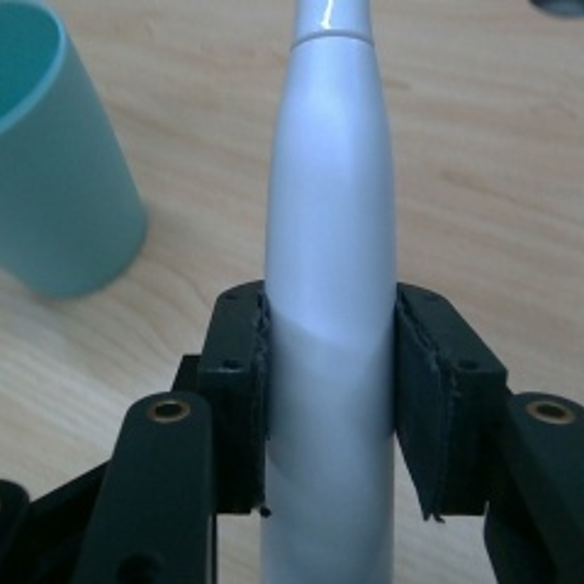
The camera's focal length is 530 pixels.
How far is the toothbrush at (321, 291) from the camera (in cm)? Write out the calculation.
Physical size ~ 2.3 cm
Edges: (266, 291), (394, 292)
Apparent size = sqrt((394 - 266)**2 + (292 - 291)**2) = 128 px
Distance from the camera = focal length * physical size / apparent size = 530 * 2.3 / 128 = 9.5 cm
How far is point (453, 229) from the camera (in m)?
0.239
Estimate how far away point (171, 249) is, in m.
0.256
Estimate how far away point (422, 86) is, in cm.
28.6
